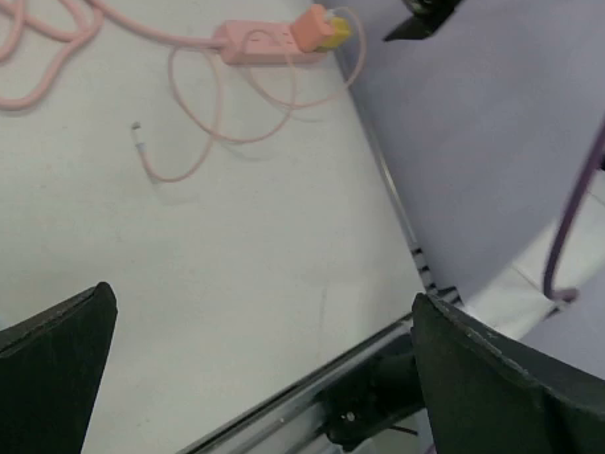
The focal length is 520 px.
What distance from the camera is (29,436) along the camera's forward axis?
0.322 feet

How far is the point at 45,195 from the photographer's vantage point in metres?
0.40

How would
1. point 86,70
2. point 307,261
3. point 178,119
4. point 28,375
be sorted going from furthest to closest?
point 307,261
point 178,119
point 86,70
point 28,375

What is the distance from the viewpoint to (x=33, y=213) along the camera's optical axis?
1.259 ft

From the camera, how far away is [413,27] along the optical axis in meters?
0.62

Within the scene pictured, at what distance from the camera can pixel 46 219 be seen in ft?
1.28

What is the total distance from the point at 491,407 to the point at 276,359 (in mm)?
440

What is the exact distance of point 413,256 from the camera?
0.81m

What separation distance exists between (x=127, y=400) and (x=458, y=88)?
63.7 cm

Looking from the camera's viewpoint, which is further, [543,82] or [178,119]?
[543,82]

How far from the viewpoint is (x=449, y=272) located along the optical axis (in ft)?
2.75

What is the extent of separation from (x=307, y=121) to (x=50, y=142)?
0.36m

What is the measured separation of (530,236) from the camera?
75.7 centimetres

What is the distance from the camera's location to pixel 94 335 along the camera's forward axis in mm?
132

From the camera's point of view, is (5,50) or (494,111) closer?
(5,50)

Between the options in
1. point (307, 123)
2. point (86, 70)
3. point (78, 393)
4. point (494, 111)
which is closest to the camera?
point (78, 393)

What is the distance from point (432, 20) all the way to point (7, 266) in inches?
20.15

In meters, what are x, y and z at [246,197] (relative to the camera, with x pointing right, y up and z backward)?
(-0.061, 0.031, -0.561)

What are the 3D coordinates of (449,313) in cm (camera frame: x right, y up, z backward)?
(3.4, -2.0, -12.2)

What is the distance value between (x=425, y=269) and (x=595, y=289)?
237 mm

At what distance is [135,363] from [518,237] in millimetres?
584

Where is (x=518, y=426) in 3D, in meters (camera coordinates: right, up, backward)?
(0.034, -0.032, -0.082)
